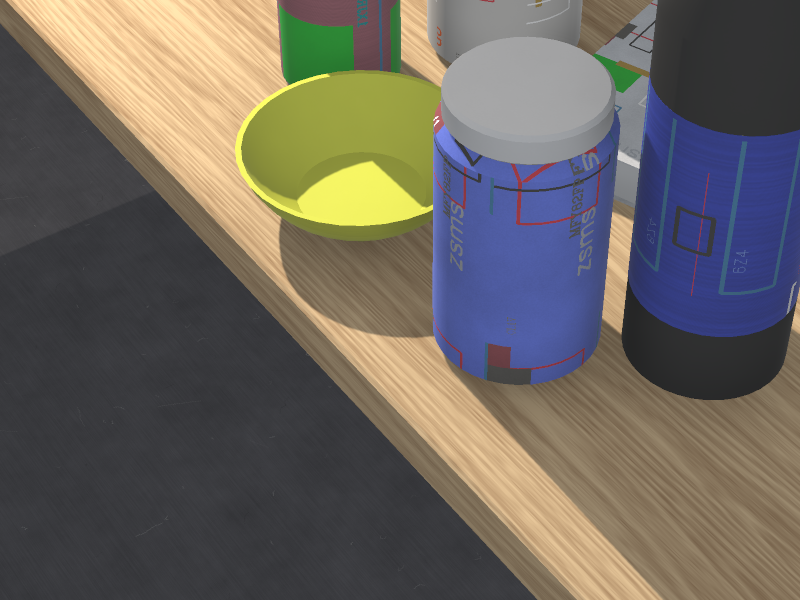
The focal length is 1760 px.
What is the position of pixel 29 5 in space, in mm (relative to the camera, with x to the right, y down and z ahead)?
(-215, -171, 1024)

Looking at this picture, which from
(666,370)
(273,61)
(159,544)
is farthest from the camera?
(159,544)

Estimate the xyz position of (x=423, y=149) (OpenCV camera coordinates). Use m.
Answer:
(0.012, -0.077, 0.907)

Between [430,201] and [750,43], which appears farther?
[430,201]

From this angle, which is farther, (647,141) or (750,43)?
(647,141)

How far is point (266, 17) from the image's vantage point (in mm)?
1013

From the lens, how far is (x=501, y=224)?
72.8 cm

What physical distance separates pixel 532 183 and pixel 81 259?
1283 mm

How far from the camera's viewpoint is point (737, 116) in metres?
0.682

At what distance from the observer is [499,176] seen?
2.335ft

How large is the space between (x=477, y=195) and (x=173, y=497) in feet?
3.334

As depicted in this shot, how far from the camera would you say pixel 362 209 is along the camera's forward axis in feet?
2.896

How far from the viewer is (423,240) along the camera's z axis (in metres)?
0.871

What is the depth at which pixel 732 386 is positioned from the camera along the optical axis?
2.579 feet

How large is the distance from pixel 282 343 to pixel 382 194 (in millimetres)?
952

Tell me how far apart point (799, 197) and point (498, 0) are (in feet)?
0.860

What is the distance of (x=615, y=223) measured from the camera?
0.879m
